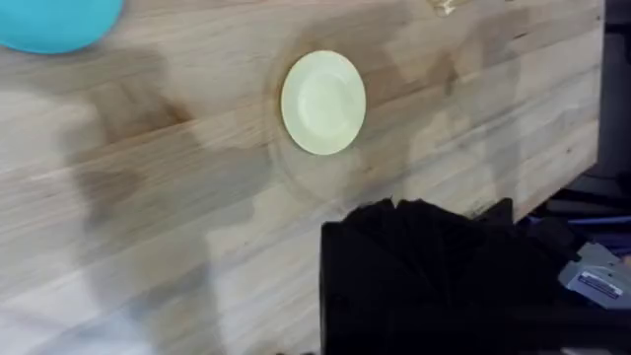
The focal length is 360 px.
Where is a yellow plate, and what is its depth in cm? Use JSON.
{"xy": [324, 102], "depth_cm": 40.9}
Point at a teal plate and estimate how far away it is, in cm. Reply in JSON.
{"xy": [54, 21], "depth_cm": 26.6}
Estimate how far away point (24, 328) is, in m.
0.283
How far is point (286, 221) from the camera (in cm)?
40.7
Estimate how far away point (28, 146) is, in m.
0.271
